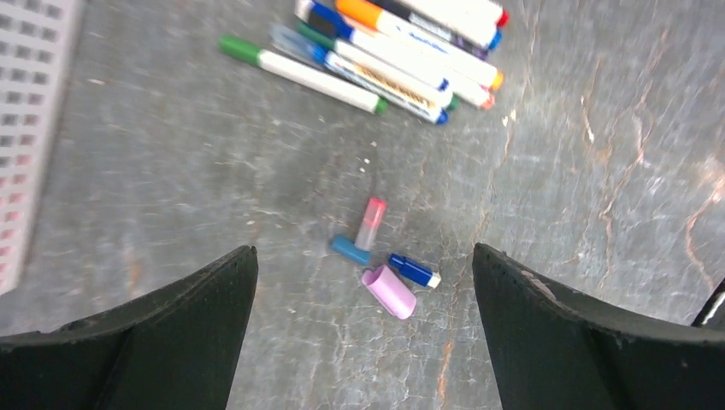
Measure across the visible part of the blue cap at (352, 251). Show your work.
Physical span: about 3.1 cm
Opposite edges: (333, 240), (368, 261)
Span in pixels = sqrt((368 - 333)^2 + (261 - 240)^2) = 41 px
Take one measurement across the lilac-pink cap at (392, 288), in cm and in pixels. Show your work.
Physical span: about 2.2 cm
Opposite edges: (379, 301), (401, 281)
Span in pixels = sqrt((401 - 379)^2 + (301 - 281)^2) = 30 px
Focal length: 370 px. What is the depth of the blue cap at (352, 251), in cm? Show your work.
Distance from the camera = focal length * physical span / span in pixels = 370 * 3.1 / 41 = 28.0 cm
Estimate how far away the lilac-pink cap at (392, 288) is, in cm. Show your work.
Distance from the camera = focal length * physical span / span in pixels = 370 * 2.2 / 30 = 27.1 cm
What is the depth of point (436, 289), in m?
0.294
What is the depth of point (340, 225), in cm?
28.6
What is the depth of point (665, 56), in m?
0.254
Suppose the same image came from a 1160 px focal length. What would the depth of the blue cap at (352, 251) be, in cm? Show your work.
Distance from the camera = focal length * physical span / span in pixels = 1160 * 3.1 / 41 = 87.7 cm
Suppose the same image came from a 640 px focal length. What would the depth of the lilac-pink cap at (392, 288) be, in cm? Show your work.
Distance from the camera = focal length * physical span / span in pixels = 640 * 2.2 / 30 = 46.9 cm
